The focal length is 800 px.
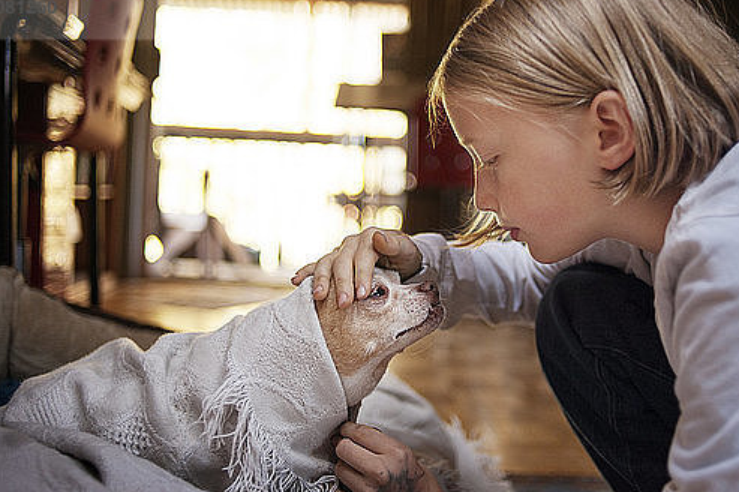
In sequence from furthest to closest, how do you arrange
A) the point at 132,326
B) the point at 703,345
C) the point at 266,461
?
1. the point at 132,326
2. the point at 266,461
3. the point at 703,345

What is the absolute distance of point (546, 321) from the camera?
874mm

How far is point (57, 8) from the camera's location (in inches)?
37.8

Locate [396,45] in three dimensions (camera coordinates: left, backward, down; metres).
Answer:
(-0.10, -3.02, -0.76)

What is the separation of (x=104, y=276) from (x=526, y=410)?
3.95ft

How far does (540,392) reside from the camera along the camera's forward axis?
1.72 metres

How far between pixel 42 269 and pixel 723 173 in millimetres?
1835

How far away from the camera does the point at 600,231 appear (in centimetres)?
62

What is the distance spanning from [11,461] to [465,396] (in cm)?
109

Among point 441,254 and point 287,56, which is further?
point 287,56

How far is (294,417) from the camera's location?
2.31ft

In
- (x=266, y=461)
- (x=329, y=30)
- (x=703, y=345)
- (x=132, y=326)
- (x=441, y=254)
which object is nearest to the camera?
(x=703, y=345)

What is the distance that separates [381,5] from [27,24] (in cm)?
249

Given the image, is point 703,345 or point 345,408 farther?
point 345,408

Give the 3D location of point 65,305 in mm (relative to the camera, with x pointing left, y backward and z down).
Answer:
(413, -1096, 80)

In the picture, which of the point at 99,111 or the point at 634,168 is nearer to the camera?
the point at 634,168

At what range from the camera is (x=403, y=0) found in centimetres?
306

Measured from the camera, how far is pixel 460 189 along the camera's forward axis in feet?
6.42

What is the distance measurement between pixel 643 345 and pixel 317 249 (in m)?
0.37

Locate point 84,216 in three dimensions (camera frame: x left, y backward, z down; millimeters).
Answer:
(908, -2567, -94)

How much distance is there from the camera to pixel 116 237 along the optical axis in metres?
2.60

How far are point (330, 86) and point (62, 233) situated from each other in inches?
33.8

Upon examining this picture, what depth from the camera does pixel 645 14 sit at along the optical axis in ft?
1.83
